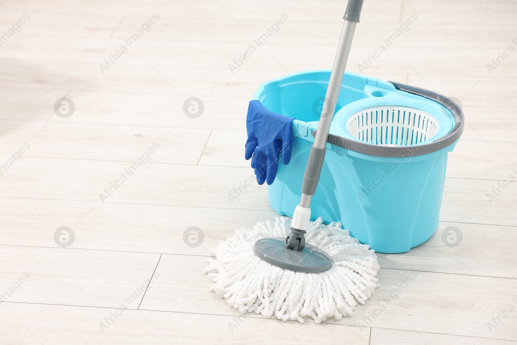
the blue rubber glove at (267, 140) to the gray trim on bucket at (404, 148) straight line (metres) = 0.28
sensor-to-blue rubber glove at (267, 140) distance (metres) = 1.56
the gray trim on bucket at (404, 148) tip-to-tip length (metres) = 0.28
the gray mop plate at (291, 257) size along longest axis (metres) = 0.15
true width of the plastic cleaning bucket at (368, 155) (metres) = 0.32
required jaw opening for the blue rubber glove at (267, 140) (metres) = 0.09
